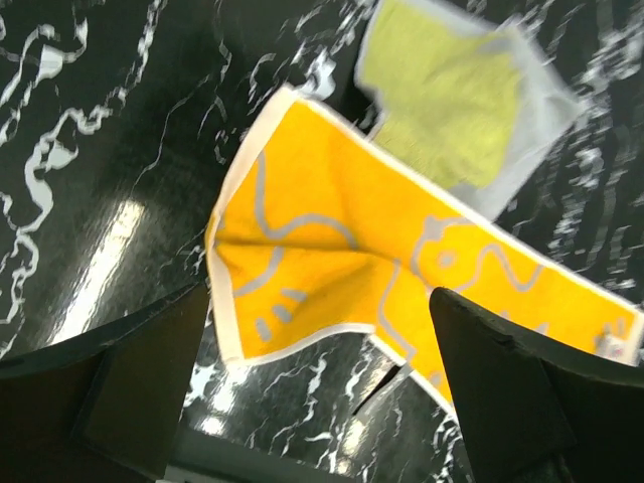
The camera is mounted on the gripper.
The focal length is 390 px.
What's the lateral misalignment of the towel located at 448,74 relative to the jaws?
It's 107 millimetres to the right.
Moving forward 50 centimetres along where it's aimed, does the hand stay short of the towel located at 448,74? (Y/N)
N.
